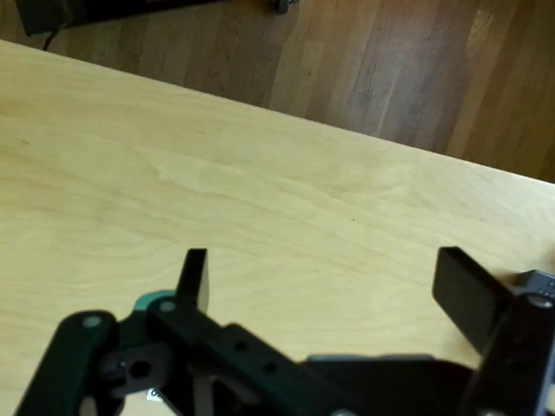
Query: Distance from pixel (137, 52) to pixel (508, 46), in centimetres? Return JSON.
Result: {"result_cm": 103.1}
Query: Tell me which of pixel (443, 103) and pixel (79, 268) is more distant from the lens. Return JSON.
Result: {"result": "pixel (443, 103)"}
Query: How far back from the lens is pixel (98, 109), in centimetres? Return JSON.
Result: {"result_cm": 36.9}
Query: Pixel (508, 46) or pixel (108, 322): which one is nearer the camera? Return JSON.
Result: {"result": "pixel (108, 322)"}
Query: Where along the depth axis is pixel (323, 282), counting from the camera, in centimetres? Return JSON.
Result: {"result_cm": 46.7}
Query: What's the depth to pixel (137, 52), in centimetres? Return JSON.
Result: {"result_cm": 105.1}
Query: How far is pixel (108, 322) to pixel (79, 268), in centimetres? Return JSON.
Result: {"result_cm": 33.4}
